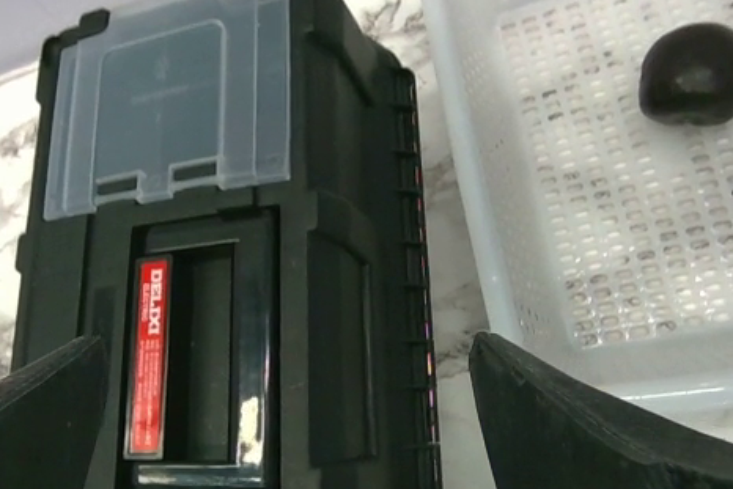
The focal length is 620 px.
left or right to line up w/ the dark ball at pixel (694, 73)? right
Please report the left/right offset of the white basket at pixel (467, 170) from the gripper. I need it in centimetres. right by 10 centimetres
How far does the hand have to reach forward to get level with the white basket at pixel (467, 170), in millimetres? approximately 188 millimetres
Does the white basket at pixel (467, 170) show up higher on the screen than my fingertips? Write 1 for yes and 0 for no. 1
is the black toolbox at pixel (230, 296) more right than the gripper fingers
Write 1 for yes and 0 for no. 0
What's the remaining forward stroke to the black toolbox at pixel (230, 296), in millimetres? approximately 89 millimetres
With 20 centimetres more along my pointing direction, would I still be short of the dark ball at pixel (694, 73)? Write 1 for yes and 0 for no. 1
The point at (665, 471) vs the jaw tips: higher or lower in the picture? lower
